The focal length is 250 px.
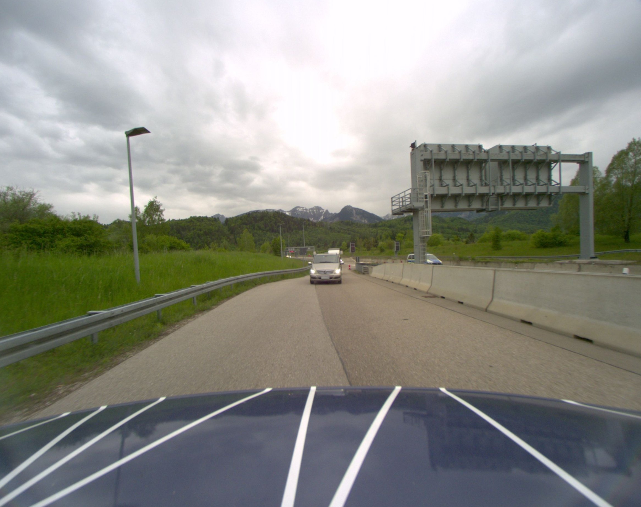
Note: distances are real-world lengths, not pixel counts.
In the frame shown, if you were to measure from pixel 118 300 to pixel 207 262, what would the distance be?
9.93 metres

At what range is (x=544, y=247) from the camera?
48.3 meters

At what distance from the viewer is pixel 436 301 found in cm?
928

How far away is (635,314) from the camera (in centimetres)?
386

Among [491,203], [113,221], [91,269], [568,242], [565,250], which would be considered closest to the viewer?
[91,269]

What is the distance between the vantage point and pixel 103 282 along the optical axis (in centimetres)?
775

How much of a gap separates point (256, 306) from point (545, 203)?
2439 cm

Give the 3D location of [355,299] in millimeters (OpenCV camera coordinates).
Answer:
(1346, 1809, 9873)

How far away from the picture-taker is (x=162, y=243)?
23.3 meters

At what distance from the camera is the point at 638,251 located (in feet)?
107

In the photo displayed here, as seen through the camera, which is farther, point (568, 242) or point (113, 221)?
point (113, 221)

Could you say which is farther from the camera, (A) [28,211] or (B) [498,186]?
(B) [498,186]

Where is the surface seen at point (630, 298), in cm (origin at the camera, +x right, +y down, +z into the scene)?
(471, 69, 394)

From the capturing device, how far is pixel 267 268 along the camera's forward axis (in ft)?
78.0

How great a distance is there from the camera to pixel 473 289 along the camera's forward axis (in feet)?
25.0

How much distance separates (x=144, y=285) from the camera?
31.7 feet

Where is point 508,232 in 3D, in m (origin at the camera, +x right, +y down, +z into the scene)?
(50.51, -5.58, 69.52)

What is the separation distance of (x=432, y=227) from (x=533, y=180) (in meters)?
10.8

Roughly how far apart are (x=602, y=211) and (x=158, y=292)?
5808cm

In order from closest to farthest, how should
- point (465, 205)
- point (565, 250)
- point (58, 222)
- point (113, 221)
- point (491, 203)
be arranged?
point (58, 222) → point (465, 205) → point (491, 203) → point (565, 250) → point (113, 221)

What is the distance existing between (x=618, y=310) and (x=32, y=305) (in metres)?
11.2

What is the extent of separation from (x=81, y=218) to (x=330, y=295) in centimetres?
1612

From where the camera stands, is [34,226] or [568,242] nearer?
[34,226]
